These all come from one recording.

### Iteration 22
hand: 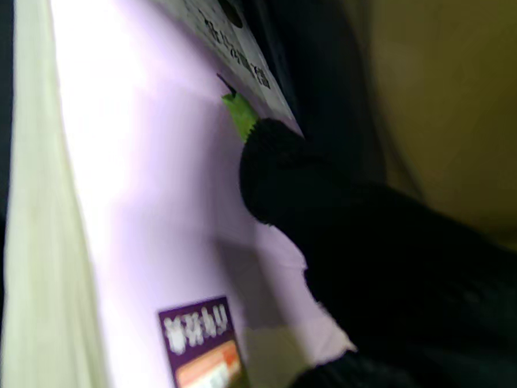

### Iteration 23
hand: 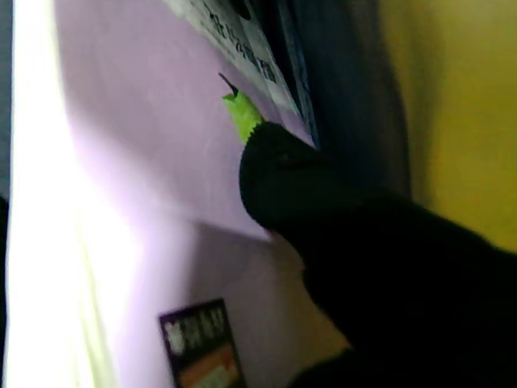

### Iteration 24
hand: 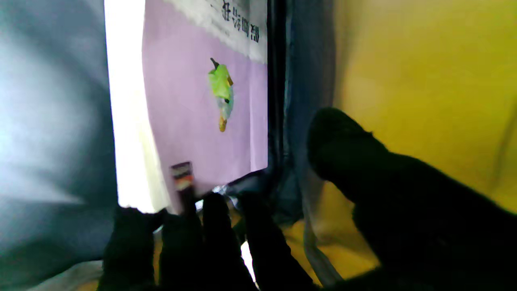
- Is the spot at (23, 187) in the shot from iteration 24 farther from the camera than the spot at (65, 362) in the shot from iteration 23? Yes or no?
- yes
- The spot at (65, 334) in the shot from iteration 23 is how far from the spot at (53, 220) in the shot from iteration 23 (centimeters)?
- roughly 2 cm
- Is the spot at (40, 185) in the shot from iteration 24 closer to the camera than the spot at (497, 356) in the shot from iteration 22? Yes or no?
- no
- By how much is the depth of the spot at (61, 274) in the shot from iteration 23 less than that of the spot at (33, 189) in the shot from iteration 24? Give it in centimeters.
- 6 cm
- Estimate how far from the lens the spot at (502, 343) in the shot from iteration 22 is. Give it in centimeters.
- roughly 5 cm
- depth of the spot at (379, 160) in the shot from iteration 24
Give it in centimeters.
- roughly 6 cm
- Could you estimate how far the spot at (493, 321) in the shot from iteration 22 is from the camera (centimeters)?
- roughly 5 cm
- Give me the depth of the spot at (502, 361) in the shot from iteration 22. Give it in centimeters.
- roughly 5 cm
